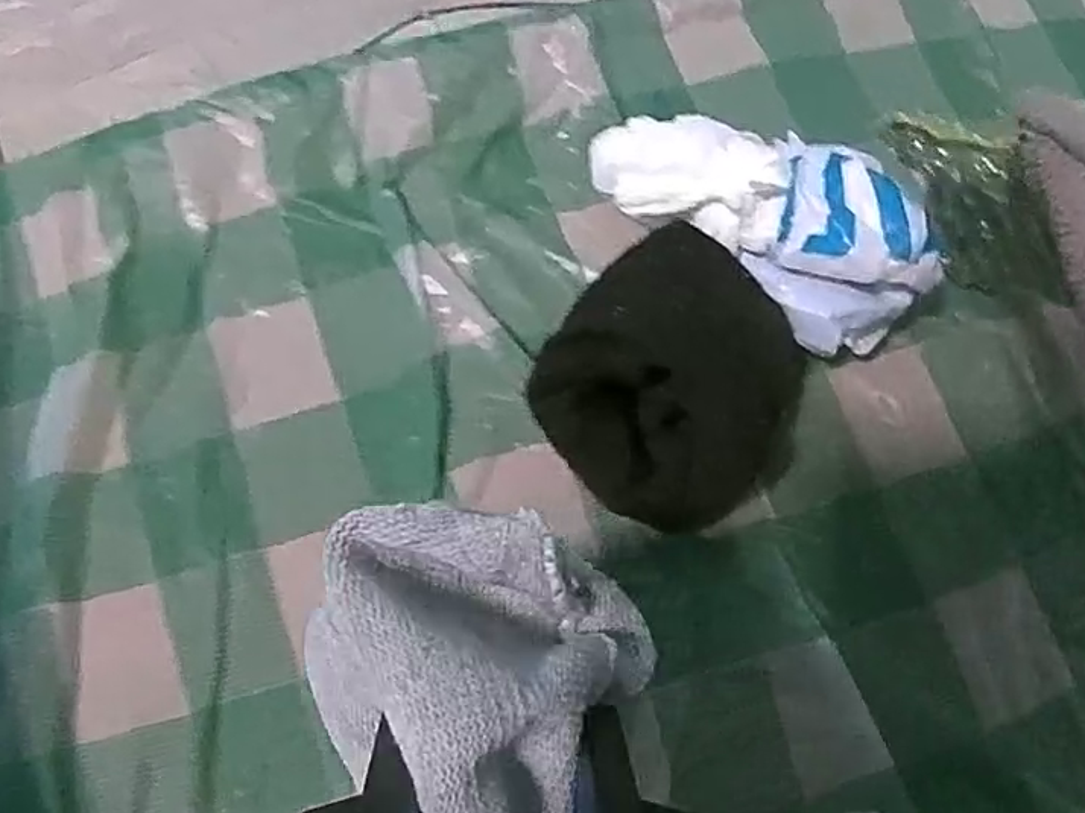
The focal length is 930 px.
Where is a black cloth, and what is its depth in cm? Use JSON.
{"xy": [667, 380], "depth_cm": 19.2}
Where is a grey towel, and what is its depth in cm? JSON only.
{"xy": [458, 628], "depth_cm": 10.7}
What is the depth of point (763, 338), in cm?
20.9
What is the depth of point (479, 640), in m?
0.11
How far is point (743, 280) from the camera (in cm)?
21.4
